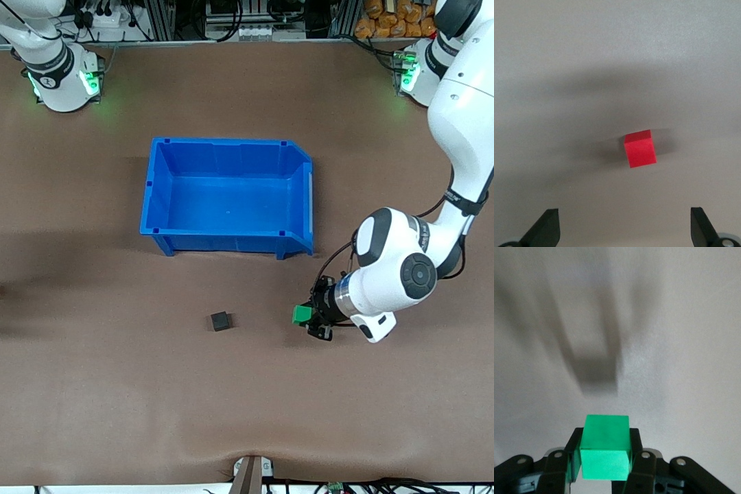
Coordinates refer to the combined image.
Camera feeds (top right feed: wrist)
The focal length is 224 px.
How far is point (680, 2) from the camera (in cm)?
26.0
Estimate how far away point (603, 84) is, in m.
0.287
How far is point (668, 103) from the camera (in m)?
0.295
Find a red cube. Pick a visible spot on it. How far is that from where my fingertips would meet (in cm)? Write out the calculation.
Where the fingertips would meet: at (625, 212), depth ≈ 16.4 cm
Red cube: at (640, 148), depth ≈ 28.0 cm
Forward = object depth - fingertip depth = 28.0 - 16.4 = 11.6 cm
Right of the fingertips ≈ 1.1 cm
Down from the fingertips ≈ -3.8 cm
Straight-line distance = √(forward² + right² + down²) = √(11.6² + 1.1² + (-3.8)²) = 12.3 cm
